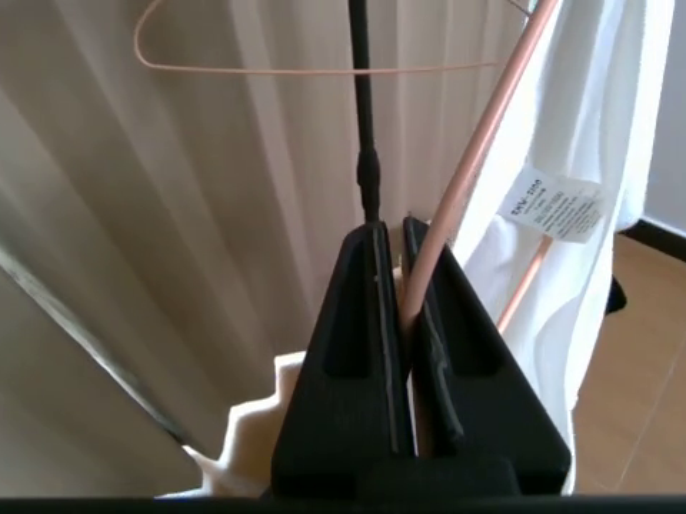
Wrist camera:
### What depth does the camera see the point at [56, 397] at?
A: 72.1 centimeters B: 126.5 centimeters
A

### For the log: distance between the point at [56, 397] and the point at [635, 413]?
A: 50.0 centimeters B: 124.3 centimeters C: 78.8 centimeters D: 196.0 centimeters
B

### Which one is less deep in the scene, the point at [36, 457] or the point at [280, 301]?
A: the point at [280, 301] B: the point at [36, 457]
B

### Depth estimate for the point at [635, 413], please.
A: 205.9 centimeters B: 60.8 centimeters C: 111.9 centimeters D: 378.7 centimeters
C

